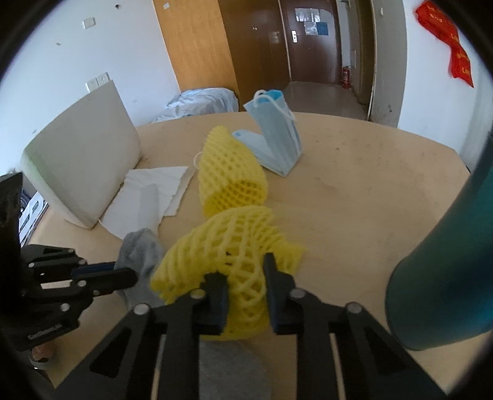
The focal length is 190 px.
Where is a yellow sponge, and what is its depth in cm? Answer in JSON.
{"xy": [231, 177], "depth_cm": 13.6}
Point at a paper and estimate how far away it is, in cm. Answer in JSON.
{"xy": [151, 195], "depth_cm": 21.2}
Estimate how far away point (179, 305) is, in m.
0.07
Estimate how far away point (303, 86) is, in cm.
277.2
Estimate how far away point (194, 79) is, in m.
1.32
